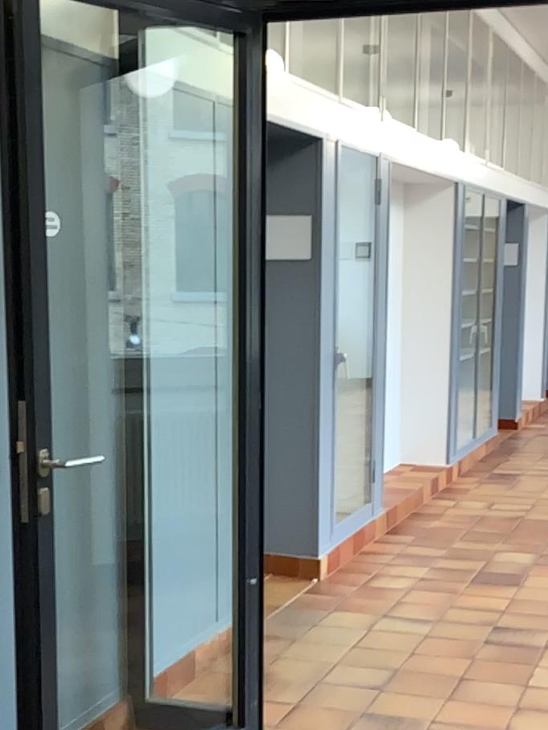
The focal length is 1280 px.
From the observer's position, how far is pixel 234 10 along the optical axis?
12.4ft

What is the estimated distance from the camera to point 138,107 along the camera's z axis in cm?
417

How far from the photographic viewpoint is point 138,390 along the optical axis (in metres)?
4.21

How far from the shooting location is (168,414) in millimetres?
4351

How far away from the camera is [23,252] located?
3269 mm

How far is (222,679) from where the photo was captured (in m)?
4.55
